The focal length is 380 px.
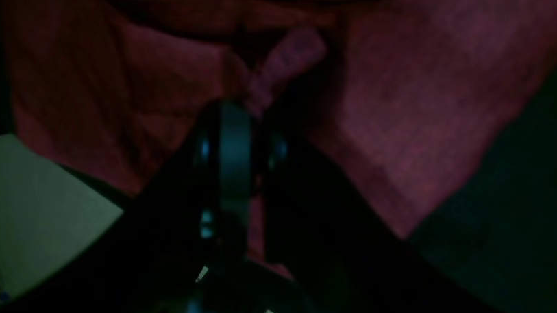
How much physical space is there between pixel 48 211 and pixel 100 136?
153.8 centimetres

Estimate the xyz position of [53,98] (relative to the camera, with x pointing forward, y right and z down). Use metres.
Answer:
(0.175, -0.111, -0.029)

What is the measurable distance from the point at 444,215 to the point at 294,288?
86 mm

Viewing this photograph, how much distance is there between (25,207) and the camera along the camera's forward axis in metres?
1.470

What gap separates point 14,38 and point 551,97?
223 millimetres

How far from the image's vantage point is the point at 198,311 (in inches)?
10.80

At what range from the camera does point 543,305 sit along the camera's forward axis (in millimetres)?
164

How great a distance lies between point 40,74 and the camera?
0.172 m

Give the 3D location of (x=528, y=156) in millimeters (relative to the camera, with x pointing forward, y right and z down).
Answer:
(145, 91, 0)

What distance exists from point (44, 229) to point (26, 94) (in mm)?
1596

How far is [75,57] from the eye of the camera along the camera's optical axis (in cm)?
16.3

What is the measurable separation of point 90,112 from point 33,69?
0.036m

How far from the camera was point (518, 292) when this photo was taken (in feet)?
0.540

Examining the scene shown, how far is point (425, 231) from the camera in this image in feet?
0.545

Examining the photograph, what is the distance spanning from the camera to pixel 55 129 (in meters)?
0.183

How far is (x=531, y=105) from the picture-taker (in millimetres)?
139

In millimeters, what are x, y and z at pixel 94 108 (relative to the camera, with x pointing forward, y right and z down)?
(169, -86, -22)

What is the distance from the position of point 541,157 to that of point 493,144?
16 mm
